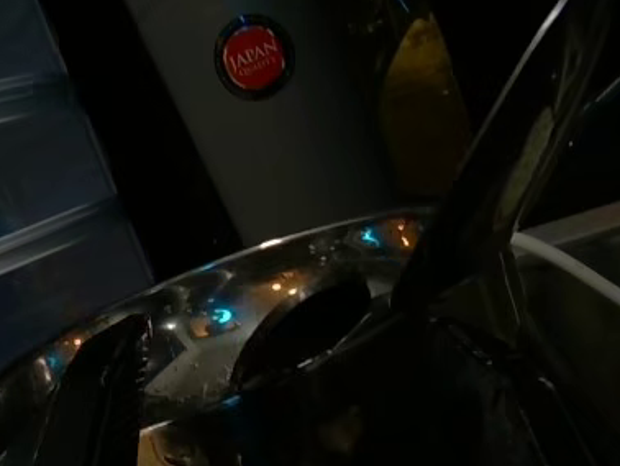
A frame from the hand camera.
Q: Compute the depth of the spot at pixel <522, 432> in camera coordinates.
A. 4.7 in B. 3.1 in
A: B
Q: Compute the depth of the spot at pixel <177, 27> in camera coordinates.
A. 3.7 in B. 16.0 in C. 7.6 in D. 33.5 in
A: B
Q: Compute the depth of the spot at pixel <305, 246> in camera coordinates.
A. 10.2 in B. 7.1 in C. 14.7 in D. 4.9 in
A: A
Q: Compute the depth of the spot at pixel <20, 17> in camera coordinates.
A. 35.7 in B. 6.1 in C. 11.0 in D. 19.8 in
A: D
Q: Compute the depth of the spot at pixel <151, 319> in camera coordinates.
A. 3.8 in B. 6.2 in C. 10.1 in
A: C
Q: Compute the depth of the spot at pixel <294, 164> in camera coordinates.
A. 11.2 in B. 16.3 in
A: B
